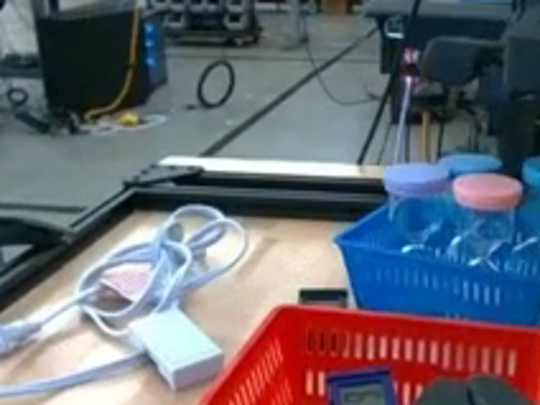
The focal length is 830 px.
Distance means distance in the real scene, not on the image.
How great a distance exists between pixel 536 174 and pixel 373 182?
0.290 m

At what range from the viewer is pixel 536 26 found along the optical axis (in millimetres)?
445

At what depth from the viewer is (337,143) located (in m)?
3.722

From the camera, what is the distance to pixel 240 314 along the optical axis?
58.6 cm

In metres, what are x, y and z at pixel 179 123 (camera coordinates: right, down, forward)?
(-0.448, -0.404, 4.461)

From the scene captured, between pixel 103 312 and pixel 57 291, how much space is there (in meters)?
0.058

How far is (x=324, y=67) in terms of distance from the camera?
16.979 ft

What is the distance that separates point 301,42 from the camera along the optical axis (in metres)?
5.537

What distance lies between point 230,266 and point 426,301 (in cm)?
17.2

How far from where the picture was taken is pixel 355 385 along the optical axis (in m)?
0.422

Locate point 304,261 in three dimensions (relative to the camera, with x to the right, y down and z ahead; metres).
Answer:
(0.030, 0.048, 0.669)

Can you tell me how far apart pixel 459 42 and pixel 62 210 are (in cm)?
301.8

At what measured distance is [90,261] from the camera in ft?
2.255

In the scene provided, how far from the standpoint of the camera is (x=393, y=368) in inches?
17.42

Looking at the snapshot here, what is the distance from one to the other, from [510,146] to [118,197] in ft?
1.307

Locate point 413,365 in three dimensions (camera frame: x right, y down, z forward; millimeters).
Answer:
(79, 89, 440)

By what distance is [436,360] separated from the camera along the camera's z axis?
1.435ft

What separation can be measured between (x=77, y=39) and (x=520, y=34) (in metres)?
4.233
